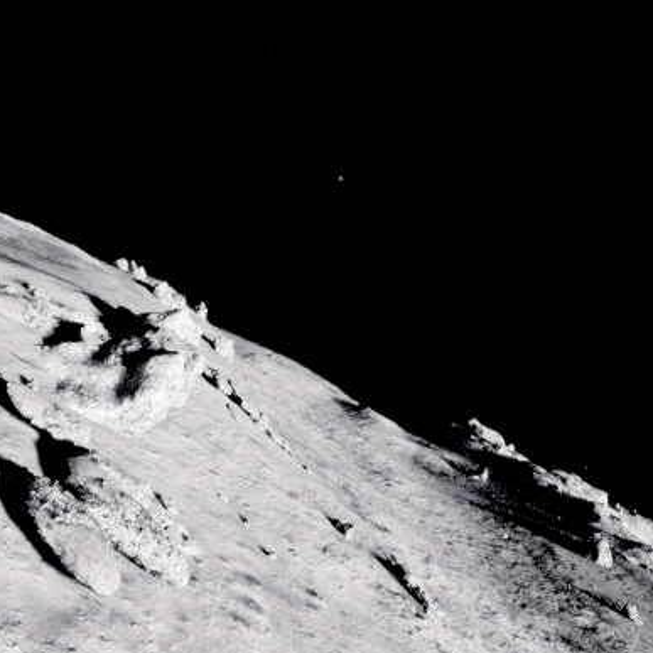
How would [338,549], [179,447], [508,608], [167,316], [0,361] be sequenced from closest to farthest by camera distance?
1. [0,361]
2. [179,447]
3. [338,549]
4. [167,316]
5. [508,608]

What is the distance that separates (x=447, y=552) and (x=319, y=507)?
26072mm

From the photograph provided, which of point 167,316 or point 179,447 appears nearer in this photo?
point 179,447

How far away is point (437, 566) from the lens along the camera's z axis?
115 ft

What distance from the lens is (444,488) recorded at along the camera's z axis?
7993 cm

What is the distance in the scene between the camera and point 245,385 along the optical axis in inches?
2130

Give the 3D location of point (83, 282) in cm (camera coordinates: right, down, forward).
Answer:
(-2124, -378, 4444)

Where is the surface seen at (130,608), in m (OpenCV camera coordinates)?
(-2.76, 3.89, 7.51)

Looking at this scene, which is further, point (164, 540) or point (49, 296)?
point (49, 296)

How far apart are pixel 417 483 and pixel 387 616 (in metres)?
57.6

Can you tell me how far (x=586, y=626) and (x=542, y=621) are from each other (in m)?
9.94

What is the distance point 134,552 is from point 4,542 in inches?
90.2

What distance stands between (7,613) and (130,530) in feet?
9.53

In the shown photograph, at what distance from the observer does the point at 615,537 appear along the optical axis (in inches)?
3187

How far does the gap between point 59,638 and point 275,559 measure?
9473 millimetres

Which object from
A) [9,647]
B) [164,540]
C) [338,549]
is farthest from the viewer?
[338,549]

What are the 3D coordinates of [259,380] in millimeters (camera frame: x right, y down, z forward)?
(-9453, 7088, 71987)

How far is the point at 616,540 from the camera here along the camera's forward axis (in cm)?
7929

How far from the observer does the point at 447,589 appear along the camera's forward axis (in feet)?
97.0

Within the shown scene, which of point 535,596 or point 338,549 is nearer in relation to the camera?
point 338,549

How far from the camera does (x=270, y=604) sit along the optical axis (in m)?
11.8

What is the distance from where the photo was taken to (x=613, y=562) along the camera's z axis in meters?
72.9

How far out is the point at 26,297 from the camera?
15946 mm
